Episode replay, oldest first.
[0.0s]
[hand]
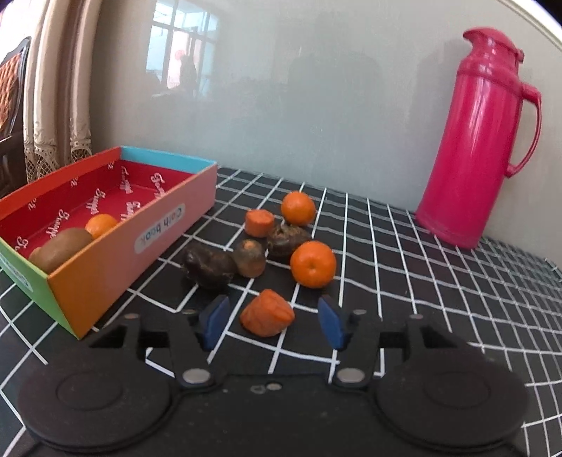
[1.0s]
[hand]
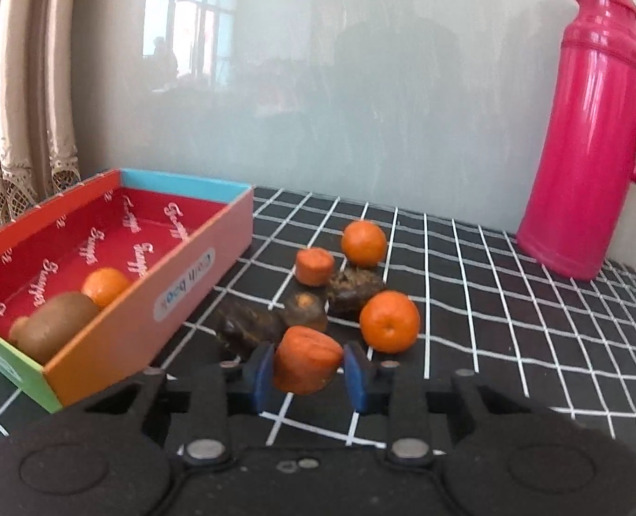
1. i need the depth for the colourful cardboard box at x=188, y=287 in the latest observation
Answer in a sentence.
The colourful cardboard box at x=188, y=287 in the latest observation has a depth from the camera of 217 millimeters.
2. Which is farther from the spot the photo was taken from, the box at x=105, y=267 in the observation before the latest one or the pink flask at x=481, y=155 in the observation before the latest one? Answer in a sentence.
Between the pink flask at x=481, y=155 in the observation before the latest one and the box at x=105, y=267 in the observation before the latest one, the one that lies farther from the camera is the pink flask.
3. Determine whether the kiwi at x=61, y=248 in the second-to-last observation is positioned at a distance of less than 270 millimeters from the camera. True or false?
True
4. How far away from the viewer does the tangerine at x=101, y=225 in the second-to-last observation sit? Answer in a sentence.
Seen from the camera, the tangerine at x=101, y=225 in the second-to-last observation lies at a depth of 188 millimeters.
